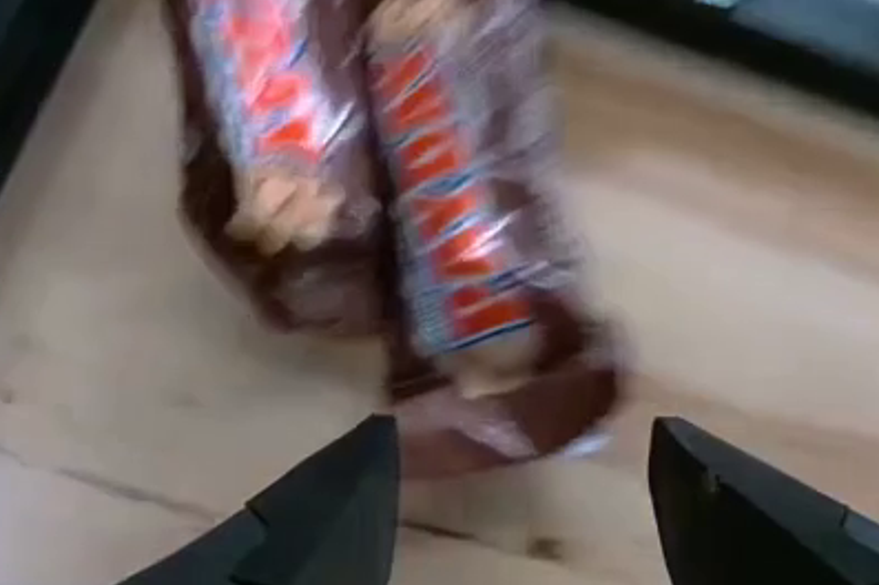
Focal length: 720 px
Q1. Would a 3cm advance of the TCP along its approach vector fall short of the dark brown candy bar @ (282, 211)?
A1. no

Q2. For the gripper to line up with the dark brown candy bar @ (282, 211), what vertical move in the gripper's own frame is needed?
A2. 3cm up

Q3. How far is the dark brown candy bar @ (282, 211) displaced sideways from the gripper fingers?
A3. 4cm left

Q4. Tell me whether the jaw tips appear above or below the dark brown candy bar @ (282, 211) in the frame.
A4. below

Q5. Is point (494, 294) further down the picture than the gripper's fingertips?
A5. no

